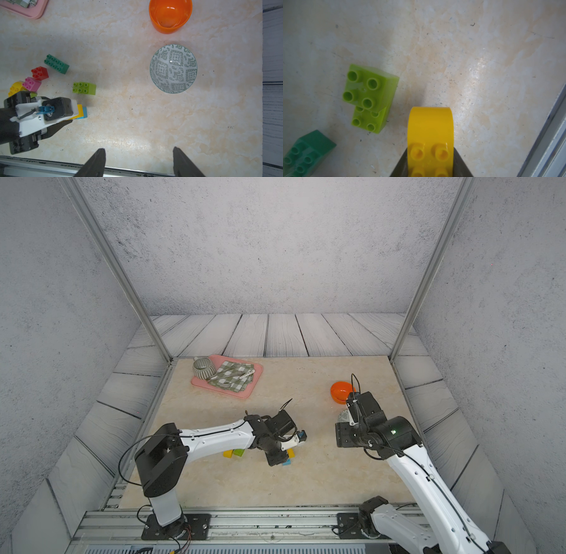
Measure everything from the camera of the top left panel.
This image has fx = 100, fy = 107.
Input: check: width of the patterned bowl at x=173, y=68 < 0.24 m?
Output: Yes
